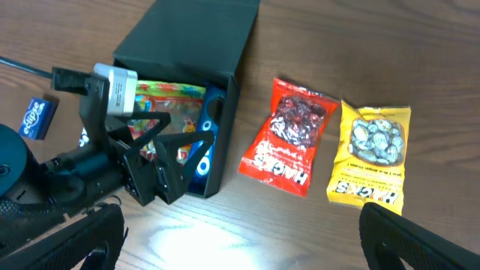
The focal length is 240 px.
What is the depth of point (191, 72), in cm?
37.4
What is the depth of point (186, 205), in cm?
41.8
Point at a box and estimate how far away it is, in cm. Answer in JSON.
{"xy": [39, 115], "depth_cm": 45.5}
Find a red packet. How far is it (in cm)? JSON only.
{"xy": [277, 160], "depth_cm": 38.5}
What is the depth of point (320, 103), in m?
0.379
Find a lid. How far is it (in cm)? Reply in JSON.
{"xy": [190, 33], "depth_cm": 40.7}
